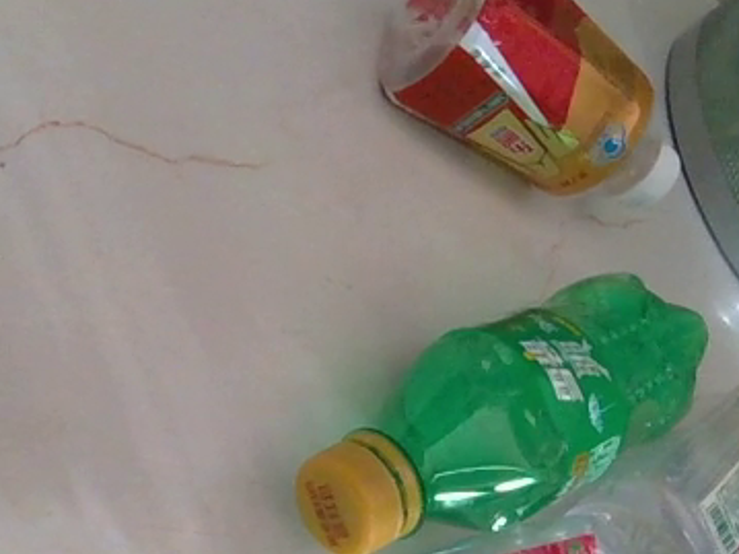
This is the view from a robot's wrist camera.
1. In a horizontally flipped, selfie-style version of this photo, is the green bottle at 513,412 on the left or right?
left
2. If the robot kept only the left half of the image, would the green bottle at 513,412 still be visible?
no
